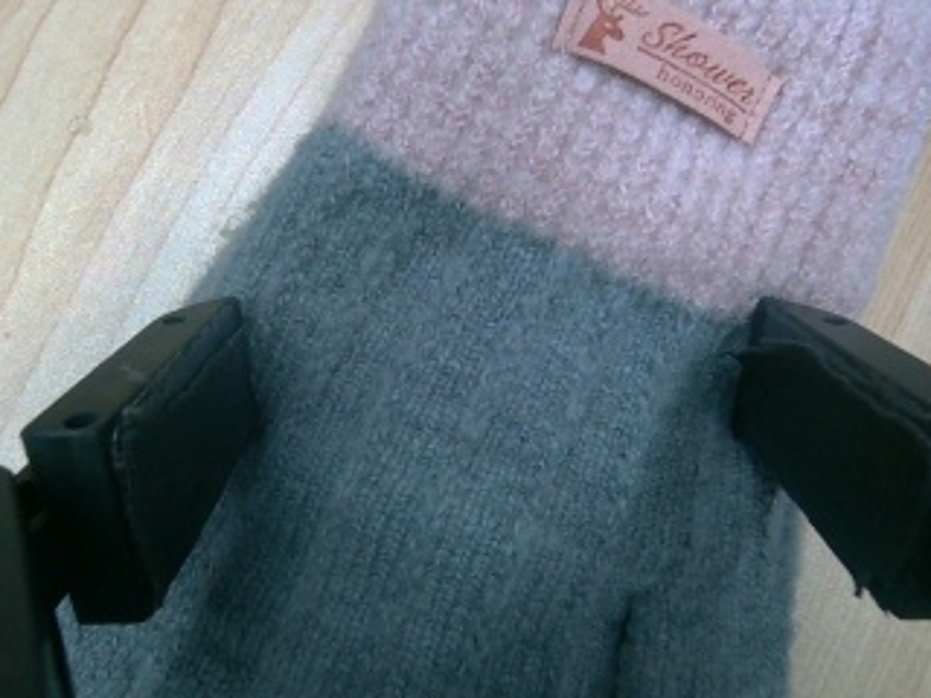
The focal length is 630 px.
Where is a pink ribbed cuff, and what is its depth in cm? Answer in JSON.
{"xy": [653, 175], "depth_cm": 8.9}
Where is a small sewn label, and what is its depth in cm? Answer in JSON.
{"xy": [667, 65], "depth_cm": 9.0}
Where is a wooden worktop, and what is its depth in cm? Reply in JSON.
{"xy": [13, 190], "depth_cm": 11.5}
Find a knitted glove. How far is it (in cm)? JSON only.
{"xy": [522, 481], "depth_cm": 8.4}
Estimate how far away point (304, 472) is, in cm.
8.6
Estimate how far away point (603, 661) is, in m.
0.084
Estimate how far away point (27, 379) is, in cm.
10.8
